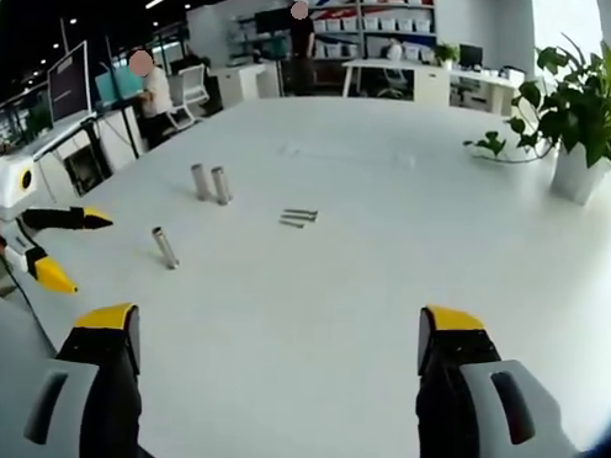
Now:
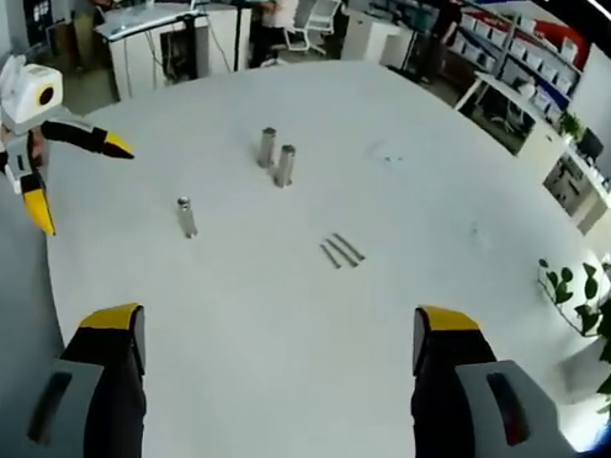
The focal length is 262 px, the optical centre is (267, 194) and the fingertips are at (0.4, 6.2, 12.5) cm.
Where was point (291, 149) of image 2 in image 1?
[218, 168]
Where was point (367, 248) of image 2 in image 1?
[316, 207]
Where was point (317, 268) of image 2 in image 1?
[284, 236]
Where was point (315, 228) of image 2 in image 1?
[270, 213]
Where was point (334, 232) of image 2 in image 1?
[285, 208]
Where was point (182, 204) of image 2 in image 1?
[158, 232]
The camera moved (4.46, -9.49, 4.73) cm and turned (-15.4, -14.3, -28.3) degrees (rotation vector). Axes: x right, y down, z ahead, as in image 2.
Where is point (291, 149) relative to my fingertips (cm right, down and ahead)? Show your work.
Same point in image 1: (218, 168)
Lens distortion: small
With the camera's turn undone = (218, 168) rotated by (15.4, 14.3, 28.3) degrees = (318, 91)
Disparity in y = 91 - 149 = -58 px
Pixels from centre = 91 - 194 = -103 px
Depth = (focal length × move down - pixels from centre × move ahead) / disparity = (262 × (-9.49) - (-103) × 4.73) / (-58) = (-2486.38 - (-487.19)) / (-58) = -1999.19 / (-58) = 34.5 cm
Right of the camera = (x - centre x) × depth / focal length = (291 - 267) × 34.5 / 262 = 3.2 cm
Down from the camera = (y - centre y) × depth / focal length = (149 - 194) × 34.5 / 262 = -5.9 cm
Offset = (right, down, depth) - fingertips = (3.2, -5.9, 34.5) - (0.4, 6.2, 12.5) = (2.8, -12.1, 22.0) cm
Would the fingertips close on that exact spot? no
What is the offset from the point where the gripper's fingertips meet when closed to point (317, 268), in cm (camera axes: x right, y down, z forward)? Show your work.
Same point in image 1: (284, 236)
Lens distortion: small
With the camera's turn undone = (284, 236) rotated by (15.4, 14.3, 28.3) degrees = (344, 187)
Disparity in y = 187 - 268 = -81 px
Pixels from centre = 187 - 194 = -7 px
Depth = (focal length × move down - pixels from centre × move ahead) / disparity = (262 × (-9.49) - (-7) × 4.73) / (-81) = (-2486.38 - (-33.11)) / (-81) = -2453.27 / (-81) = 30.3 cm
Right of the camera ≈ 6.1 cm
Down from the camera ≈ 9.0 cm
Offset = (right, down, depth) - fingertips = (6.1, 9.0, 30.3) - (0.4, 6.2, 12.5) = (5.7, 2.8, 17.8) cm
Would the fingertips close on that exact spot? no
